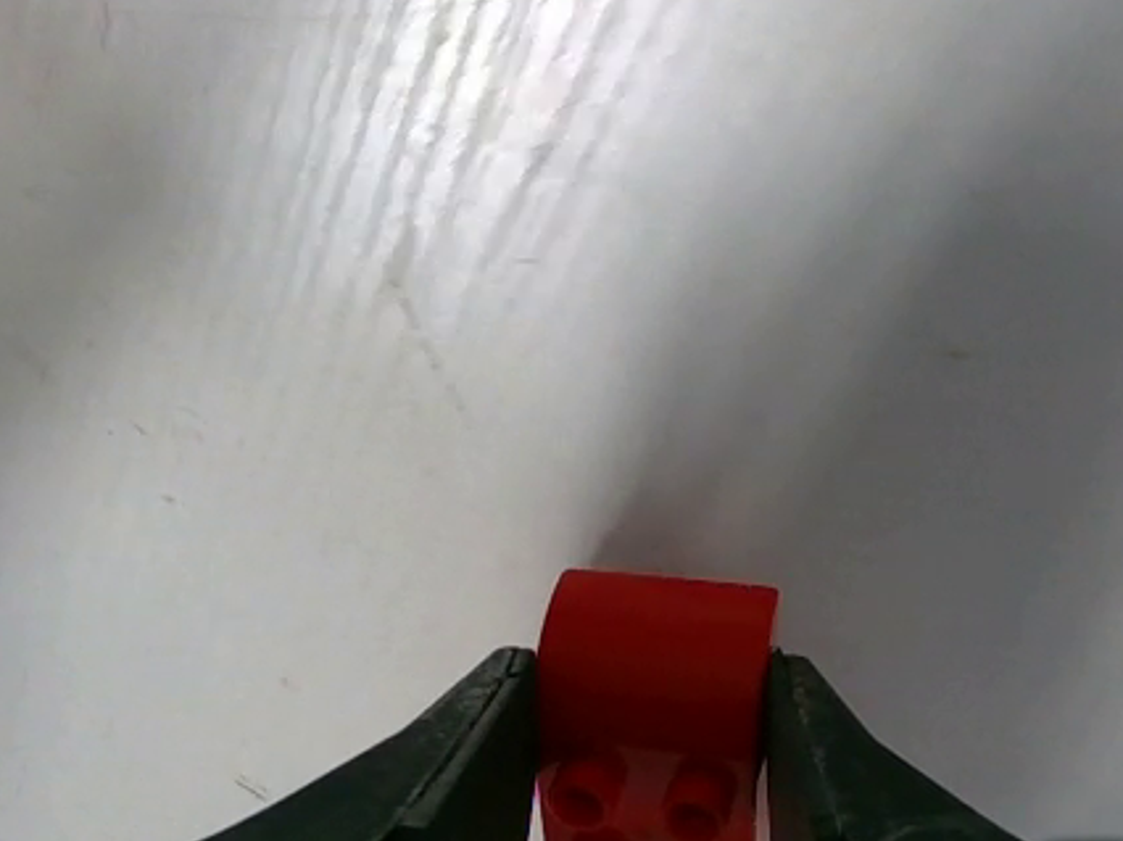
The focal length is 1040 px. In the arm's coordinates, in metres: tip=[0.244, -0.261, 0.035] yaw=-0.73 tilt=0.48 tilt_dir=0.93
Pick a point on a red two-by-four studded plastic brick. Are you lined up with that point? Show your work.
Red two-by-four studded plastic brick: pixel (652, 663)
Going straight down, the gripper lands at: (652, 677)
Error right in the picture ≈ 0.000 m
Error up in the picture ≈ 0.007 m
Picture right, in the arm's axes = (cos(yaw), sin(yaw)) = (cos(-0.73), sin(-0.73)) = (0.745, -0.667)
Picture up, in the arm's axes = (-sin(yaw), cos(yaw)) = (0.667, 0.745)
Move = error right × picture right + error up × picture up = 0.000 × (0.745, -0.667) + 0.007 × (0.667, 0.745) = (0.005, 0.005) m
Goal = tip + move = (0.244, -0.261) + (0.005, 0.005) = (0.249, -0.256) m
Length of the move = √(0.005² + 0.005²) = 0.007 m
Lined up (within 0.02 m)? 0.007 < 0.02, so yes
